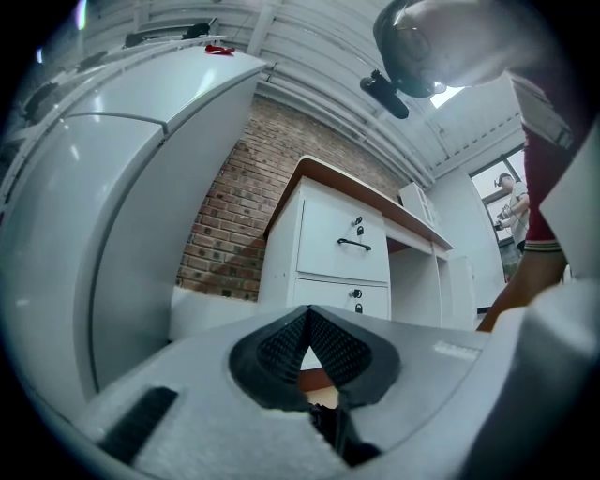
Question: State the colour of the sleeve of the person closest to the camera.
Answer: Dark red

Question: Which is the more faraway one, pixel (183, 215) or pixel (423, 203)? Reply in plain English.
Answer: Out of pixel (183, 215) and pixel (423, 203), the one further from the camera is pixel (423, 203).

Question: I want the one farther from the camera, the brick wall at (235, 205) or pixel (383, 251). Reply in plain English.
Answer: Between the brick wall at (235, 205) and pixel (383, 251), the greater distance from the camera belongs to the brick wall at (235, 205).

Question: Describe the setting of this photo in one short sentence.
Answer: It is an indoor room with a brick wall, white furniture and a high white ceiling.

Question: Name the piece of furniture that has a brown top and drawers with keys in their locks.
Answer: A desk

Question: Which is at a greater distance from the camera, pixel (429, 247) or pixel (278, 179)? Reply in plain English.
Answer: Of pixel (429, 247) and pixel (278, 179), the one with the larger depth is pixel (278, 179).

Question: Pixel (273, 284) or pixel (392, 143): which one is nearer the camera? Reply in plain English.
Answer: In the depth comparison of pixel (273, 284) and pixel (392, 143), the closer one is pixel (273, 284).

